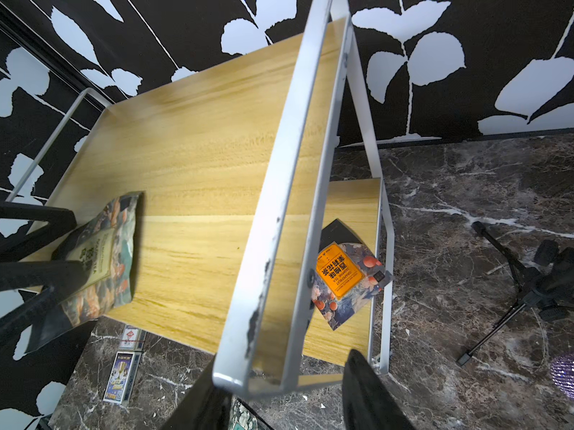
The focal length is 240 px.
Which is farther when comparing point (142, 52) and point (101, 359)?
point (101, 359)

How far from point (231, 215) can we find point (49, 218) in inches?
6.08

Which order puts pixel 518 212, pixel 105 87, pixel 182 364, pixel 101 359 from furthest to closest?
pixel 105 87, pixel 101 359, pixel 182 364, pixel 518 212

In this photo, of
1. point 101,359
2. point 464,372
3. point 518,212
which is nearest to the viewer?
point 464,372

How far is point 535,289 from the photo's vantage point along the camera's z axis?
25.7 cm

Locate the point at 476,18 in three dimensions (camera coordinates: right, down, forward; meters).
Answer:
(0.244, -0.237, 0.319)

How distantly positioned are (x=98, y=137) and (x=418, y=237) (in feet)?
1.505

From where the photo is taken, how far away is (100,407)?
1.683ft

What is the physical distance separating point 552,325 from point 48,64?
102.5 centimetres

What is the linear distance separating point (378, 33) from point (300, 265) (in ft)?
1.315

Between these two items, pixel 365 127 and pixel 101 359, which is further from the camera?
pixel 101 359

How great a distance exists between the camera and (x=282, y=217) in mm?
79

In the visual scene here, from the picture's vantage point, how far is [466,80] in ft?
1.263

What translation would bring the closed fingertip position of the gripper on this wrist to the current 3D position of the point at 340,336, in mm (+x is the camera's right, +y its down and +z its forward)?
(53, 59, 142)

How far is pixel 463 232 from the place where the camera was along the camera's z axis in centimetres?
37.9

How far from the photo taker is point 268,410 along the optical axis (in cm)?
38.0

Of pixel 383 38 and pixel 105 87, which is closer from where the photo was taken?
pixel 383 38

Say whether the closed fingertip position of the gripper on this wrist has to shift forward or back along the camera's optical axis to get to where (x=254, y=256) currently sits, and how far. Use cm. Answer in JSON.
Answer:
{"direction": "back", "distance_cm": 1.8}

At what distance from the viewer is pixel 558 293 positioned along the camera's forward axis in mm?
247

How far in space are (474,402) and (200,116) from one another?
1.398ft

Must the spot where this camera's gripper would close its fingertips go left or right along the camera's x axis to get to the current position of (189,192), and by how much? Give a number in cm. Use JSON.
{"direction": "left", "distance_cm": 6.0}

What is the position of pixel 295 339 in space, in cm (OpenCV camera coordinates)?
(0.3, 4.2, 8.7)

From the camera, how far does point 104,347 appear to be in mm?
589

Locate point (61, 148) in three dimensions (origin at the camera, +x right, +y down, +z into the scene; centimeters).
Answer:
(-56.2, -15.4, 59.6)

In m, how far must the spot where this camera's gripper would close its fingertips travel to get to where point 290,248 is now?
0.040

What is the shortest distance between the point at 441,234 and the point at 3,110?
894mm

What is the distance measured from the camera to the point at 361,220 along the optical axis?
0.921 feet
